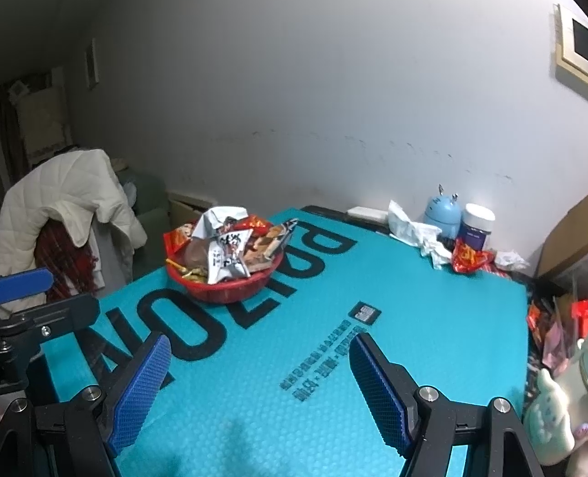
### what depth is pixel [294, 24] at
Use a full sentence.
The distance between the lens and pixel [294, 24] is 57.9 centimetres.

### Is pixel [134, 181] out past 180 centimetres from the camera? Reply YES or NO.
NO

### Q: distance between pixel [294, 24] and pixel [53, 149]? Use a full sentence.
The distance from pixel [294, 24] to pixel [53, 149] is 285.0 centimetres.

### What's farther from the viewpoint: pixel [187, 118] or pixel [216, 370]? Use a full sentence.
Ranking pixel [187, 118] and pixel [216, 370] by depth, the farther comes out as pixel [187, 118].

